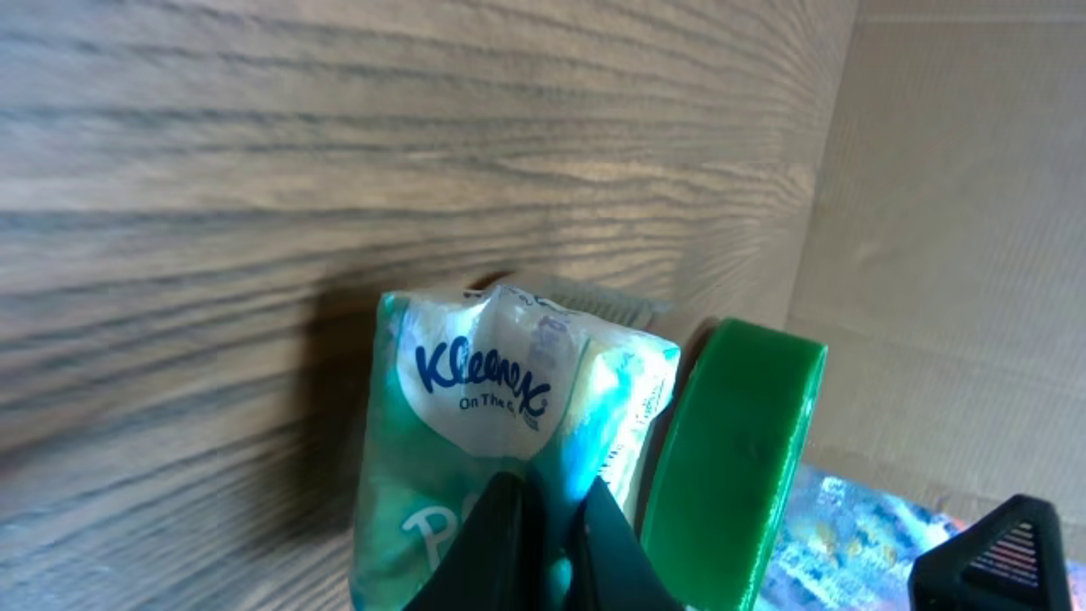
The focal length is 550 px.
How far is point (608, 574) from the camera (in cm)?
6.2
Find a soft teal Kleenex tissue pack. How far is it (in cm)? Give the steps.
Pixel: (521, 387)
Edges: (366, 440), (632, 469)
Span in the image = √((632 − 366)² + (469 − 440)²) = 268 px
Real span ≈ 4.7 cm
Distance = focal length × real span / span in the image = 550 × 4.7 / 268 = 9.6 cm
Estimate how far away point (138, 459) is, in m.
0.09
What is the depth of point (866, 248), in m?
0.72
